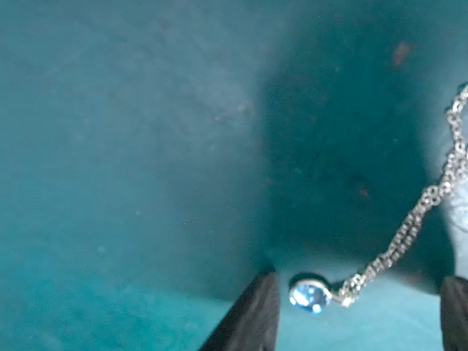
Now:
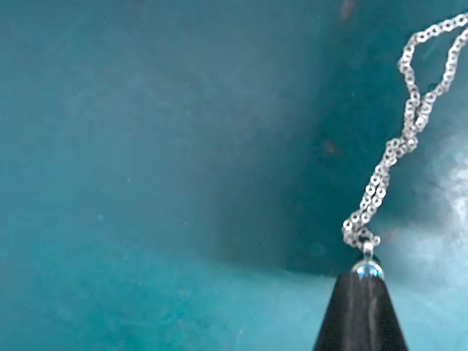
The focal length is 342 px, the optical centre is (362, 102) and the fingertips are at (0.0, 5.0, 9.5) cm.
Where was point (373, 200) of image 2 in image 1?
[403, 244]
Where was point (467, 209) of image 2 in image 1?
out of view
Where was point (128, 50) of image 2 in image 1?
[146, 79]
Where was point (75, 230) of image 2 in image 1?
[68, 260]
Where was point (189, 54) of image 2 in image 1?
[217, 87]
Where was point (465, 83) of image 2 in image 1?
out of view
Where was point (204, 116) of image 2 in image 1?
[229, 153]
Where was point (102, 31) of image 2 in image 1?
[118, 56]
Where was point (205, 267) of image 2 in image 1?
[213, 302]
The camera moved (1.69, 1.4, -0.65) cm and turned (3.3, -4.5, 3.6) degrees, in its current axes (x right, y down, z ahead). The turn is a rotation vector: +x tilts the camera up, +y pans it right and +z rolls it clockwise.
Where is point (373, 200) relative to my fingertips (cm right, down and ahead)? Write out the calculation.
Match in image 1: (403, 244)
Lens distortion: small
Corrected for the turn = (403, 244) rotated by (-3.3, 4.5, -3.6) degrees = (442, 266)
Parallax in x = 442 - 373 = 69 px
Pixels from centre = 442 - 362 = 80 px
Depth = (focal length · move right - pixels from centre · move ahead) / parallax = (342 · 1.69 - 80 · (-0.65)) / 69 = (577.98 - (-52)) / 69 = 629.98 / 69 = 9.1 cm
Right of the camera = (x - centre x) · depth / focal length = (373 - 362) · 9.1 / 342 = 0.3 cm
Down from the camera = (y - centre y) · depth / focal length = (200 - 102) · 9.1 / 342 = 2.6 cm
Offset = (right, down, depth) - fingertips = (0.3, 2.6, 9.1) - (0.0, 5.0, 9.5) = (0.3, -2.4, -0.4) cm
Between the fingers? no
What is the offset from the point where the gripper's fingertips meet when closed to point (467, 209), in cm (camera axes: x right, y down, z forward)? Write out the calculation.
Match in image 1: out of view, so can't triangulate
Depth by eye ≈ 9.4 cm
Right of the camera ≈ 2.9 cm
Down from the camera ≈ 2.7 cm
Offset = (right, down, depth) - fingertips = (2.9, 2.7, 9.4) - (0.0, 5.0, 9.5) = (2.9, -2.3, -0.1) cm
Between the fingers? no
